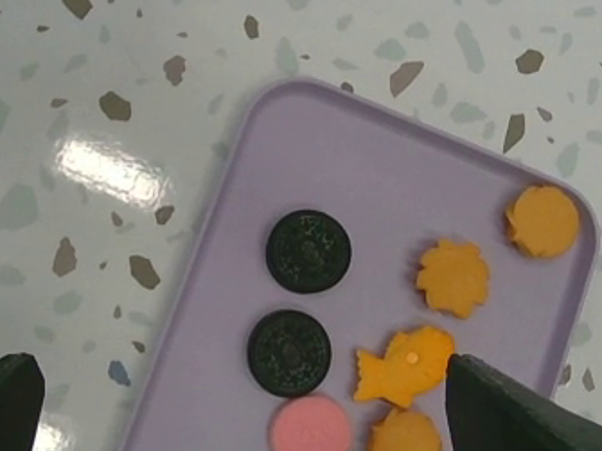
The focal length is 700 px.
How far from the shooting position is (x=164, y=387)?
0.370m

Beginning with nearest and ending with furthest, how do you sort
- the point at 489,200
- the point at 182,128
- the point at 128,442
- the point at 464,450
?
1. the point at 464,450
2. the point at 128,442
3. the point at 182,128
4. the point at 489,200

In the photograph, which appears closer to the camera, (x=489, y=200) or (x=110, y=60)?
(x=110, y=60)

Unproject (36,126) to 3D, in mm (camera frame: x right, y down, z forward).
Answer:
(-142, -53, 374)

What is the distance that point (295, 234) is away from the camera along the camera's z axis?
1.242 ft

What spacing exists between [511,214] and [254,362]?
0.550 ft

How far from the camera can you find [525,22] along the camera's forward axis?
0.433 m

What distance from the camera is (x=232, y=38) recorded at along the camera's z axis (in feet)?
1.307

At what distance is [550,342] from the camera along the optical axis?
1.350ft

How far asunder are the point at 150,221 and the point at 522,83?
0.236 meters

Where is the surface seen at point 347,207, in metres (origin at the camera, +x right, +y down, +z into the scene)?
(0.026, -0.010, 0.397)

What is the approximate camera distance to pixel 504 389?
0.117 metres

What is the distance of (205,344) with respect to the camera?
1.233 feet

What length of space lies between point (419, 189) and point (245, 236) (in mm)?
104

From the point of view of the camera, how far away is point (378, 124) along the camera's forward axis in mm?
406

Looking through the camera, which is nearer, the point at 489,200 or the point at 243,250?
the point at 243,250

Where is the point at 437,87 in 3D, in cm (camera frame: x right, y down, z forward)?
(8.0, -8.1, 41.8)

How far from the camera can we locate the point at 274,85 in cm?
38.8

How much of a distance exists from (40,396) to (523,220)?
1.040 feet

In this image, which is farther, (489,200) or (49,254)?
(489,200)

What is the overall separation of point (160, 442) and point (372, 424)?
11.6cm

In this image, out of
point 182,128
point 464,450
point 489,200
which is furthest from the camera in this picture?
point 489,200

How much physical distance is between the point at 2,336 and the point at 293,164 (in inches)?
7.14
